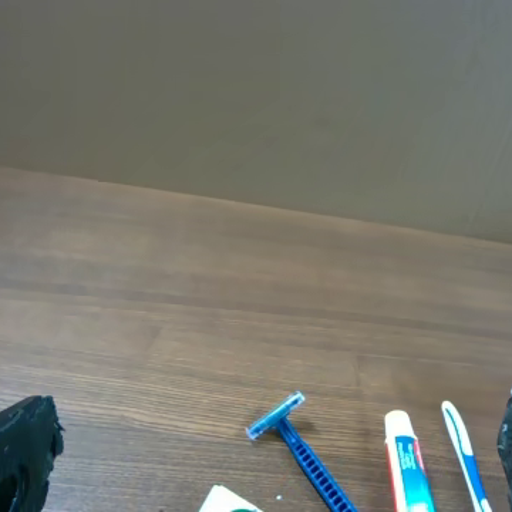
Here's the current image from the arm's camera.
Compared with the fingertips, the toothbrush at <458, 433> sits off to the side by 121 millimetres right.
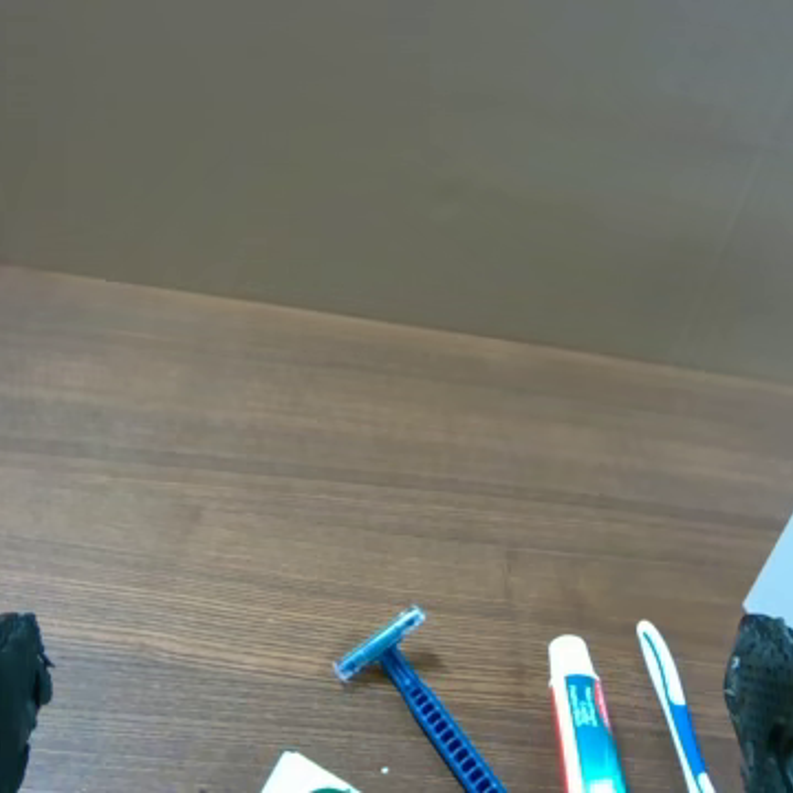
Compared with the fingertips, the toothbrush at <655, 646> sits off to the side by 121 millimetres right.
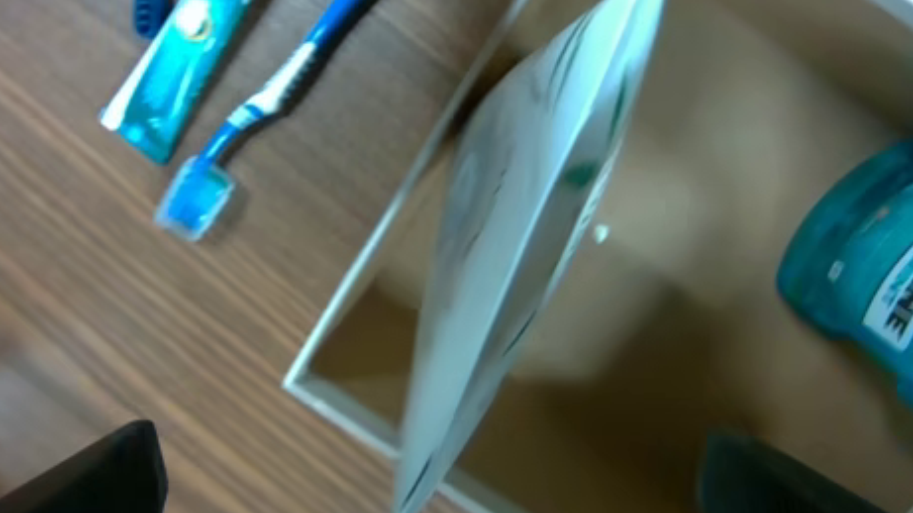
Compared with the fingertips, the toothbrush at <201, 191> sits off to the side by 113 millimetres left.
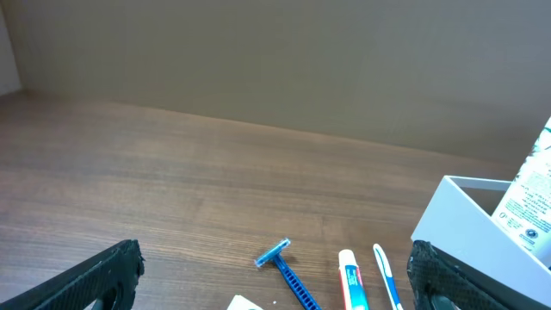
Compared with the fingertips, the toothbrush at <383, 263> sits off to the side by 121 millimetres right.
